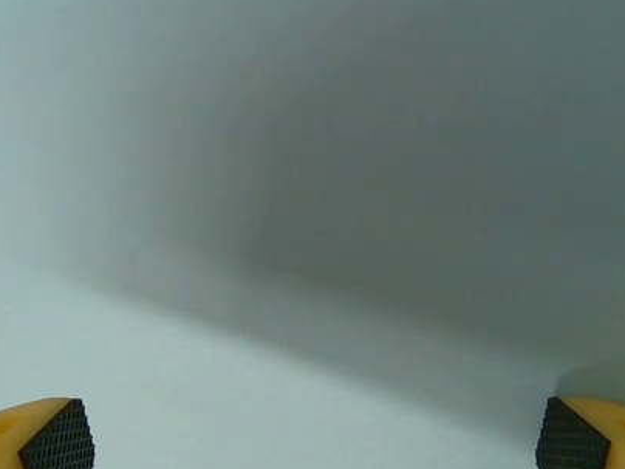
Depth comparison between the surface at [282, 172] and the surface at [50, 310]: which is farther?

The surface at [50, 310] is the farther one.

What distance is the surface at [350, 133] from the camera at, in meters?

0.095 meters, roughly.

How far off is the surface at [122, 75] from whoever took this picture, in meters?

0.107 meters.

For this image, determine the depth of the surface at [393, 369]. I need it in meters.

The surface at [393, 369] sits about 0.103 meters away.

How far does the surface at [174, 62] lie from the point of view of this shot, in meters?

Approximately 0.102 meters.

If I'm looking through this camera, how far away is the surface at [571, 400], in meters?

About 0.089 meters from the camera.

